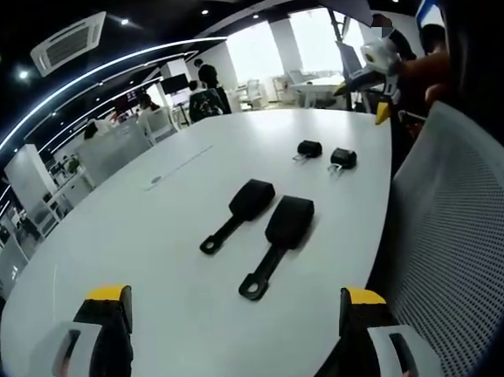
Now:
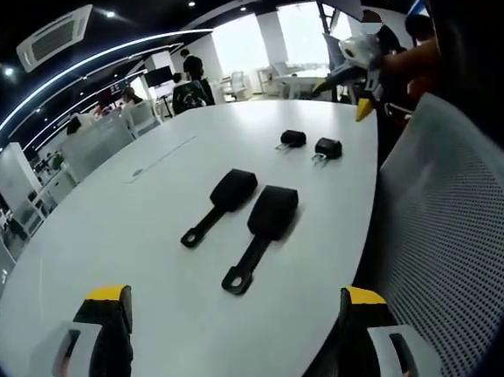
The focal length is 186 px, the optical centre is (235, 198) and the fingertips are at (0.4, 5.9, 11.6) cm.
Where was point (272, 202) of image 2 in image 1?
[289, 211]
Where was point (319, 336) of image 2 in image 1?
[329, 341]
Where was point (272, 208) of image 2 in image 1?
[289, 217]
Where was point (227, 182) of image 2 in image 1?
[246, 192]
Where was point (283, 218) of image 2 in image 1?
[300, 227]
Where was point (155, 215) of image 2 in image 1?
[174, 222]
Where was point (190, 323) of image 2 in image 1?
[205, 326]
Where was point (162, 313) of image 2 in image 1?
[177, 316]
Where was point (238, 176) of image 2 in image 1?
[256, 186]
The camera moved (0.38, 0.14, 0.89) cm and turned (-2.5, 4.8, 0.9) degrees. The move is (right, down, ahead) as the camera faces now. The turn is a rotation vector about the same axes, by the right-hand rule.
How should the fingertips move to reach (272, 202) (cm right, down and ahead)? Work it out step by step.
In image 1: (289, 211)
Lens distortion: small
With the camera's turn undone = (289, 211) rotated by (2.5, -4.8, -0.9) degrees = (273, 202)
Disparity in x = 273 - 272 = 1 px, too small to triangulate
Depth by eye: about 23.9 cm
Right of the camera = (x - centre x) * depth / focal length = (272 - 235) * 23.9 / 186 = 4.8 cm
Down from the camera = (y - centre y) * depth / focal length = (202 - 198) * 23.9 / 186 = 0.5 cm
From the fingertips = (right, down, depth) - fingertips = (4.8, 0.5, 23.9) - (0.4, 5.9, 11.6) = (4.4, -5.4, 12.3) cm
Is that point where the fingertips would close? no
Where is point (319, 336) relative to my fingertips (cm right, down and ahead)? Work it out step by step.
In image 1: (329, 341)
Lens distortion: too large to triangulate
Depth by eye: about 12.8 cm
Right of the camera: about 8.0 cm
Down from the camera: about 13.2 cm
From the fingertips = (right, down, depth) - fingertips = (8.0, 13.2, 12.8) - (0.4, 5.9, 11.6) = (7.6, 7.3, 1.2) cm
Is that point where the fingertips would close? no
